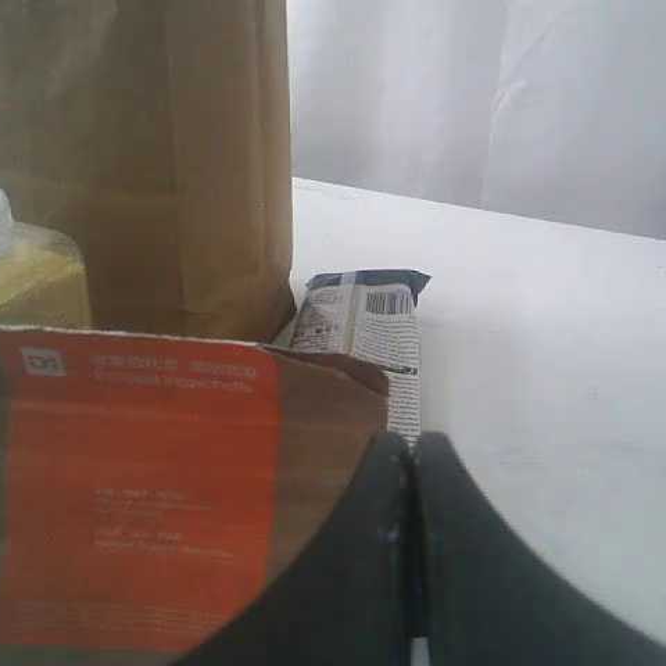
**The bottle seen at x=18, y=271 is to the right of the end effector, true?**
No

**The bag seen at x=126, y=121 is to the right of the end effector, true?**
No

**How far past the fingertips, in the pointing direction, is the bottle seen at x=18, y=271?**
0.169 m

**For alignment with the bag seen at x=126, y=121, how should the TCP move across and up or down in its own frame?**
0.121 m to the left; 0.042 m up

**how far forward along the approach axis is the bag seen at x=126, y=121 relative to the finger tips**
0.220 m

